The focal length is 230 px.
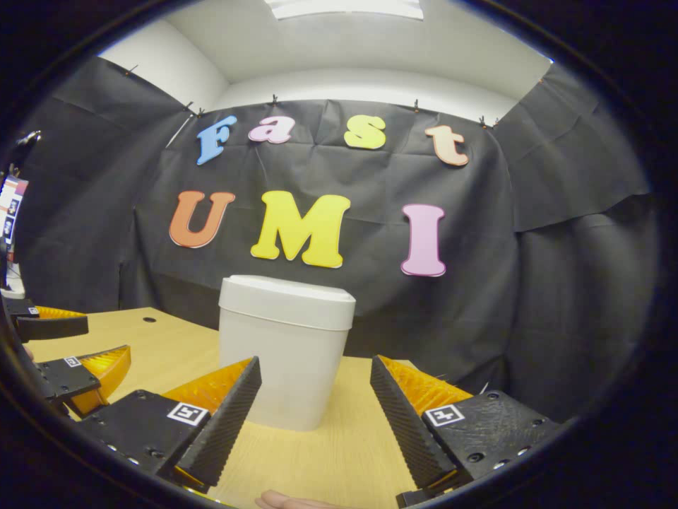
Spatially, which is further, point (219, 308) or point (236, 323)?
point (219, 308)

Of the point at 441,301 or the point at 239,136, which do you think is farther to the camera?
the point at 239,136

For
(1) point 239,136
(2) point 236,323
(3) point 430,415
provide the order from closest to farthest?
(3) point 430,415 < (2) point 236,323 < (1) point 239,136

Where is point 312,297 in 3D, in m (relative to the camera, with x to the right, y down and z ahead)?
(-0.033, 0.061, 0.279)

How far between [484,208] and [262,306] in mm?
904

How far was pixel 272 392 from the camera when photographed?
25.8 centimetres

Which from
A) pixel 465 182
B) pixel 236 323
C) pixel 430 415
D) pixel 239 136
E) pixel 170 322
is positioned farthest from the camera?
pixel 239 136

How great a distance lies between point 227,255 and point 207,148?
0.698m

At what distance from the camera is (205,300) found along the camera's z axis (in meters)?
0.765

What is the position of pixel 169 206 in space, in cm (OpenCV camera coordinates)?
(-81.4, -27.9, 84.0)

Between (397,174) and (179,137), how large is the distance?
1207 mm

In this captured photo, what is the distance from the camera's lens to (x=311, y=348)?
27.1 cm

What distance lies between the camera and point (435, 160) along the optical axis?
83.5cm

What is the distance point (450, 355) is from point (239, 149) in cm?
137.2

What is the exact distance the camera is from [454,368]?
679mm

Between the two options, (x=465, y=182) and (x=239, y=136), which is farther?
(x=239, y=136)

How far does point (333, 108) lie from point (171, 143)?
0.921 metres

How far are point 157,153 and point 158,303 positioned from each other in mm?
908

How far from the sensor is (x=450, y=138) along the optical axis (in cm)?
84.1

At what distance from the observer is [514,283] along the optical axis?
0.683m

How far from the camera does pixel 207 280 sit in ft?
2.560

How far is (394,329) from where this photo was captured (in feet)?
2.449

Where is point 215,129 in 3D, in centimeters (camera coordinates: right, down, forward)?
(-67.1, -80.7, 93.5)
